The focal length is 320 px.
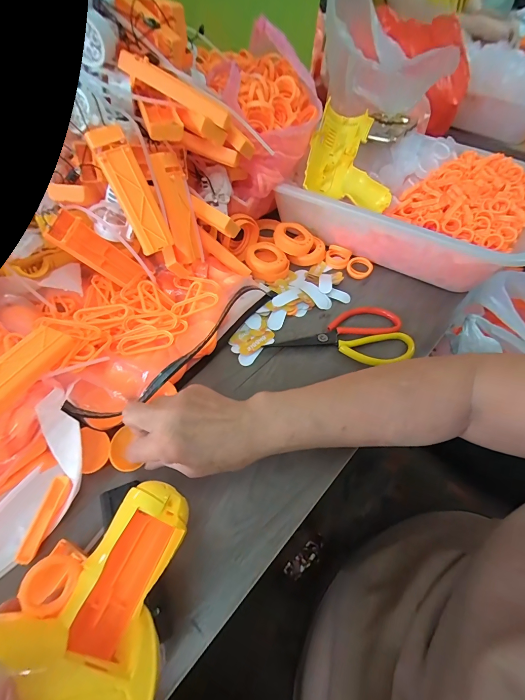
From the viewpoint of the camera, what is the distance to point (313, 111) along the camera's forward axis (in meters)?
0.440

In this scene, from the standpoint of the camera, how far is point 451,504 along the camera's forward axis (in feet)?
1.216

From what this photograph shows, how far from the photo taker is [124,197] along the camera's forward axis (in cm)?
30.2

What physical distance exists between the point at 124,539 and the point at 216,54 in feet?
1.931

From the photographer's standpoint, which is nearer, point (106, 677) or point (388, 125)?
point (106, 677)

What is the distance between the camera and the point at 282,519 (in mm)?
273

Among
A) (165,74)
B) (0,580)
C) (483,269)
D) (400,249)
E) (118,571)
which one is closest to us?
(118,571)

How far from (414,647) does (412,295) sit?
0.376 m

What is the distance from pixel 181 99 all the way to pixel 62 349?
26.9 centimetres

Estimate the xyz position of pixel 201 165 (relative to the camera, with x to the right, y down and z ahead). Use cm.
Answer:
(-7.8, -23.9, 41.1)

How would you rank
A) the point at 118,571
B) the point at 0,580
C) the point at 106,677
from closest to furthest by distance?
the point at 106,677, the point at 118,571, the point at 0,580

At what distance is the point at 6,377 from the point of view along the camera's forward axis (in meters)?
0.249

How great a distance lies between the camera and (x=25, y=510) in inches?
10.46

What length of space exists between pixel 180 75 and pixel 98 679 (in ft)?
1.533

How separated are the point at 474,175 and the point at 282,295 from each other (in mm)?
316

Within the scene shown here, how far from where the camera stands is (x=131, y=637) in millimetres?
162

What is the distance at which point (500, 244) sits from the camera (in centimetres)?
39.9

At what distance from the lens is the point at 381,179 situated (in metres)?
0.470

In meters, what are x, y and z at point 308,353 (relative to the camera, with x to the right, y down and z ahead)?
(0.054, 0.004, 0.372)

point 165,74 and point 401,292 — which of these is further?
point 401,292

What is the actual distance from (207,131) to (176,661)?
45.3 centimetres

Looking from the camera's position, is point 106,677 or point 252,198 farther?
point 252,198

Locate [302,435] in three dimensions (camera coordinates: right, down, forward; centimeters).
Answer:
(3.3, 6.9, 25.9)
